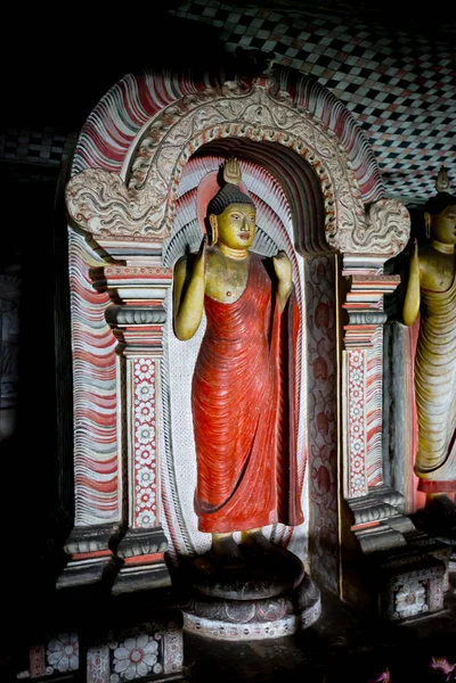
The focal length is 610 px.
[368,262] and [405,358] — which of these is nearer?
[368,262]

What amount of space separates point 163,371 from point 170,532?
3.10ft

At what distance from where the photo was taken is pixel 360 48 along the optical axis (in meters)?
3.88

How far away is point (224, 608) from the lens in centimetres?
314

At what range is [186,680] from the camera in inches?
111

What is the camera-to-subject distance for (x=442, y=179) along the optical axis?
430 centimetres

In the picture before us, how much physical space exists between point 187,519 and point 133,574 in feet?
2.21

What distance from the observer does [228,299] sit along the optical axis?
342 centimetres

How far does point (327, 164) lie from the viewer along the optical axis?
3.44 metres

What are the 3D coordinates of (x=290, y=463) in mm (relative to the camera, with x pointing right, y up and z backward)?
(365, -720, -3559)

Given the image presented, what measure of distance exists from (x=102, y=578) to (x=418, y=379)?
259cm

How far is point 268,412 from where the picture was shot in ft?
11.7

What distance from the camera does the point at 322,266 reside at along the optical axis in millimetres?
3748

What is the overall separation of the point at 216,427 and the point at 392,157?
3224 millimetres

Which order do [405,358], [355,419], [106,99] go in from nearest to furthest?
[106,99] → [355,419] → [405,358]

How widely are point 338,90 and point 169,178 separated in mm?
2044

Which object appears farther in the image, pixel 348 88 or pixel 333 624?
pixel 348 88

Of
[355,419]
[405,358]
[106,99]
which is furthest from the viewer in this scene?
[405,358]

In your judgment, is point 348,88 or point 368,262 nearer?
point 368,262

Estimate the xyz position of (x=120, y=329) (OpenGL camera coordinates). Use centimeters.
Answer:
(-54, 6, -302)

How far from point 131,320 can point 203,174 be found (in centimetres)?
122

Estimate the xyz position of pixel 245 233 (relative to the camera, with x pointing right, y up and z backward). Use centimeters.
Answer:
(10, 61, -341)

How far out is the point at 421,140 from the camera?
5121mm
